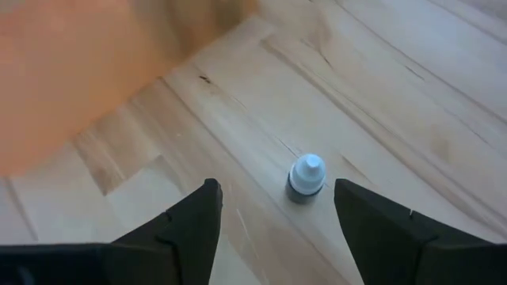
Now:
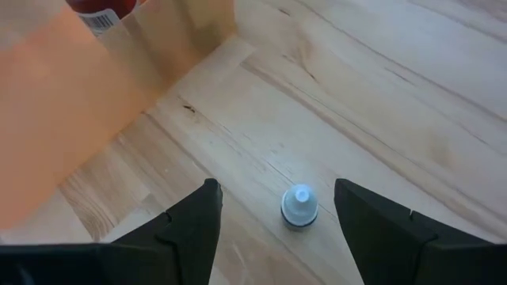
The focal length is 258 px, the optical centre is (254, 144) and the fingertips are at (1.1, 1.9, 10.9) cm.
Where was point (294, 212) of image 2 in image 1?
[302, 178]
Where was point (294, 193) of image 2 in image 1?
[305, 159]
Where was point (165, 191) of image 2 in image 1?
[176, 155]
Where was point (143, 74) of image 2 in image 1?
[165, 40]
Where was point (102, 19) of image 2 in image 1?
out of view
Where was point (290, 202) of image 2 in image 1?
[300, 167]
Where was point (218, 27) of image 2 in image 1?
[241, 3]
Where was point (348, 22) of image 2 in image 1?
[367, 14]
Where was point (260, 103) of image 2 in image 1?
[274, 81]
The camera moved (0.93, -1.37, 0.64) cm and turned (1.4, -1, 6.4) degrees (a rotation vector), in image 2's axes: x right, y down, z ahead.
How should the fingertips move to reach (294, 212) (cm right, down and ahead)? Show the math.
Same point in image 1: (302, 178)
Lens distortion: small
Without the rotation = (302, 178) rotated by (-1.4, 1, -6.4) degrees = (311, 179)
Parallax in y = 179 − 212 = -33 px
Pixels from centre = 179 − 144 = 35 px
Depth = (focal length × move down − pixels from centre × move ahead) / parallax = (258 × (-1.37) − 35 × 0.64) / (-33) = (-353.46 − 22.4) / (-33) = -375.86 / (-33) = 11.4 cm
Right of the camera = (x − centre x) × depth / focal length = (294 − 254) × 11.4 / 258 = 1.8 cm
Down from the camera = (y − centre y) × depth / focal length = (212 − 144) × 11.4 / 258 = 3.0 cm
From the fingertips = (right, down, depth) − fingertips = (1.8, 3.0, 11.4) − (1.1, 1.9, 10.9) = (0.7, 1.1, 0.5) cm
Between the fingers? maybe
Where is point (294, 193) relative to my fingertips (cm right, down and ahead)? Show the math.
Same point in image 1: (305, 159)
Lens distortion: small
Without the rotation = (305, 159) rotated by (-1.4, 1, -6.4) degrees = (311, 159)
Parallax in y = 159 − 193 = -34 px
Pixels from centre = 159 − 144 = 15 px
Depth = (focal length × move down − pixels from centre × move ahead) / parallax = (258 × (-1.37) − 15 × 0.64) / (-34) = (-353.46 − 9.6) / (-34) = -363.06 / (-34) = 10.7 cm
Right of the camera = (x − centre x) × depth / focal length = (294 − 254) × 10.7 / 258 = 1.7 cm
Down from the camera = (y − centre y) × depth / focal length = (193 − 144) × 10.7 / 258 = 2.0 cm
From the fingertips = (right, down, depth) − fingertips = (1.7, 2.0, 10.7) − (1.1, 1.9, 10.9) = (0.6, 0.1, -0.2) cm
Between the fingers? yes
